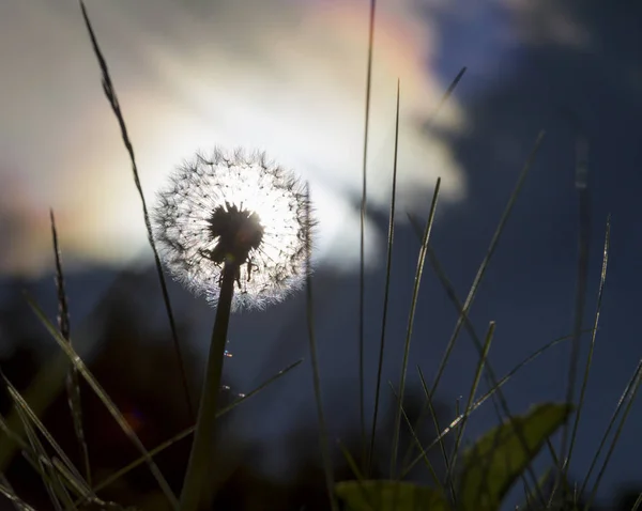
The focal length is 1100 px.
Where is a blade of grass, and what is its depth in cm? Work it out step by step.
Position in the image: (388, 276)
Endpoints: (369, 471), (398, 80)
Apparent span = √((398 − 369)² + (471 − 80)²) = 392 px
Real span ≈ 11.0 cm
Distance = focal length × real span ÷ apparent span = 1100 × 11.0 ÷ 392 = 30.9 cm
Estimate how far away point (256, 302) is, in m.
0.449
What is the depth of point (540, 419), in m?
0.253
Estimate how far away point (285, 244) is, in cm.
46.0
